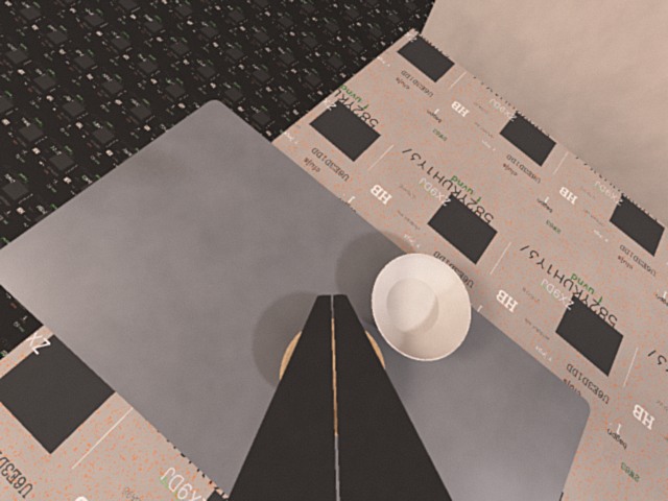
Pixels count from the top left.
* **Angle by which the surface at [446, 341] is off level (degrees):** 46°
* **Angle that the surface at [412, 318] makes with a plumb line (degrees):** 90°
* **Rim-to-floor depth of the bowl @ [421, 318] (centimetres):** 2 cm
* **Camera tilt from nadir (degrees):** 18°
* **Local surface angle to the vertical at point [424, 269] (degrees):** 51°
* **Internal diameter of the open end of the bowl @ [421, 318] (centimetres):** 10 cm
